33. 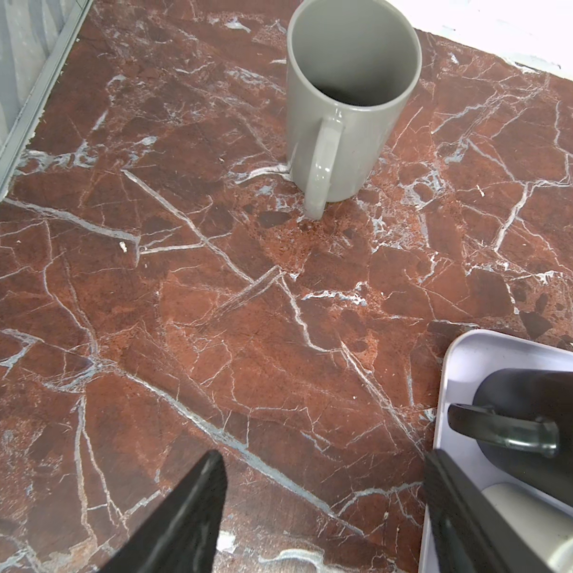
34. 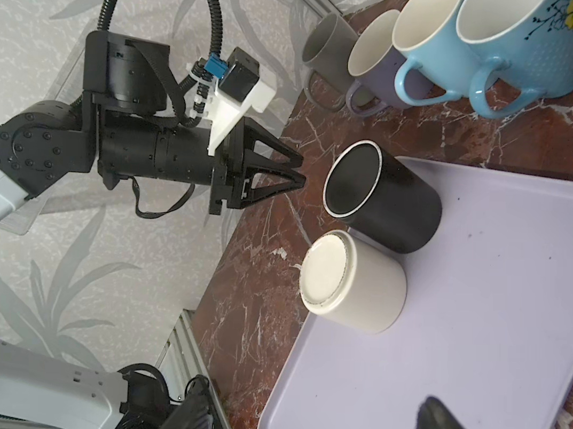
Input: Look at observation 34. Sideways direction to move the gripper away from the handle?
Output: left
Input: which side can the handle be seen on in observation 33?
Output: right
